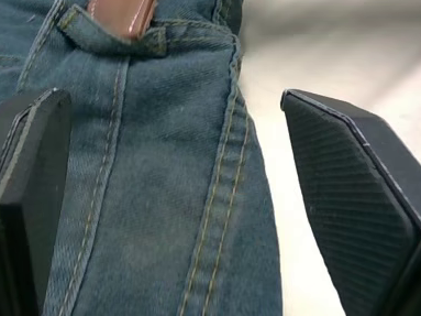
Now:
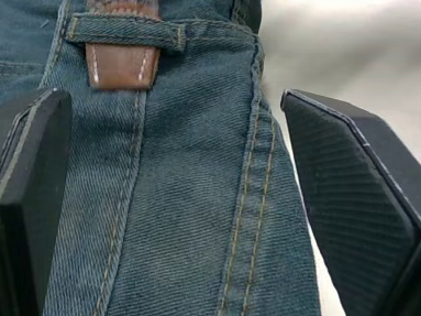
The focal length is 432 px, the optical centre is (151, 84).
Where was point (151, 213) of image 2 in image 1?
[125, 199]
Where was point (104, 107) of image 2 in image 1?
[84, 93]
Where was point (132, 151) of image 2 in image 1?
[109, 137]
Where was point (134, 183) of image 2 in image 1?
[110, 169]
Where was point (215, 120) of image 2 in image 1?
[192, 113]
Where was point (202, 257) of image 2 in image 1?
[173, 243]
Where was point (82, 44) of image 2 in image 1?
moved
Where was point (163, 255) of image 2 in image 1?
[135, 241]
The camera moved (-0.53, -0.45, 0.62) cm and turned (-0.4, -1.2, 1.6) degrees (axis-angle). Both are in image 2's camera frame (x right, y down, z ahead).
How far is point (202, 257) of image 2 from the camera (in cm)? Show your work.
Same point in image 1: (173, 243)
Lens distortion: small
Without the rotation = (173, 243) rotated by (0.4, 1.2, -1.6) degrees = (186, 239)
Disparity in y = 239 − 257 = -18 px
Pixels from centre = 239 − 84 = 155 px
Depth = (focal length × move down − pixels from centre × move ahead) / disparity = (432 × (-0.45) − 155 × 0.62) / (-18) = (-194.4 − 96.1) / (-18) = -290.5 / (-18) = 16.1 cm
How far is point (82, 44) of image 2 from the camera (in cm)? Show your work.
Same point in image 1: it moved, so can't triangulate
Estimated depth ≈ 20.5 cm
